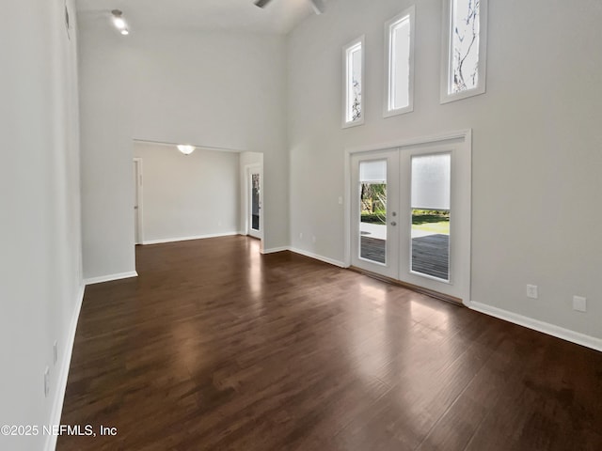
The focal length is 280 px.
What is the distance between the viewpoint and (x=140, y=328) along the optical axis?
9.48ft

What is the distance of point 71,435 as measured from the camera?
161cm

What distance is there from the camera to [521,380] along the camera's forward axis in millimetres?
2068

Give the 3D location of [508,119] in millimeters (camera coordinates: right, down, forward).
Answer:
(2234, -1140, 2984)

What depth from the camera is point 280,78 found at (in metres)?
6.29

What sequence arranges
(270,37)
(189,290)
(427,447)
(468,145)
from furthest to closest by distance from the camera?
(270,37)
(189,290)
(468,145)
(427,447)

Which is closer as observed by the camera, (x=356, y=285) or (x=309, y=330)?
(x=309, y=330)

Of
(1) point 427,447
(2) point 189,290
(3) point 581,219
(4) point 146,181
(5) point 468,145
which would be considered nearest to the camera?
(1) point 427,447

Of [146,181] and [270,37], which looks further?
[146,181]

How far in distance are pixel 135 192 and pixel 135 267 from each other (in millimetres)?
2757

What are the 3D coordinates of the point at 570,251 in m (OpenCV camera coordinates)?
(2.58, 0.25, 2.65)

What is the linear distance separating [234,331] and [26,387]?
1736 millimetres

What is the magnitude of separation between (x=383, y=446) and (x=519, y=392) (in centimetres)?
115

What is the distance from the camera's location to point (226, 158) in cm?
841

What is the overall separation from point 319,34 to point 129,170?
437cm

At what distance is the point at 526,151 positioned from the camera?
2.87m

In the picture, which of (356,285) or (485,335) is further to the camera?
(356,285)

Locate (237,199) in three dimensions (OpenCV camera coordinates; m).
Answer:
(-2.01, -0.82, 8.75)

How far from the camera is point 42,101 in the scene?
1694 mm

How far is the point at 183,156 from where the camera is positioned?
302 inches

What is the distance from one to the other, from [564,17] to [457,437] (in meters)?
3.67

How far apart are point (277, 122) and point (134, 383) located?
5556 mm

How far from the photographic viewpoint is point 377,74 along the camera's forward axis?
4.38 meters
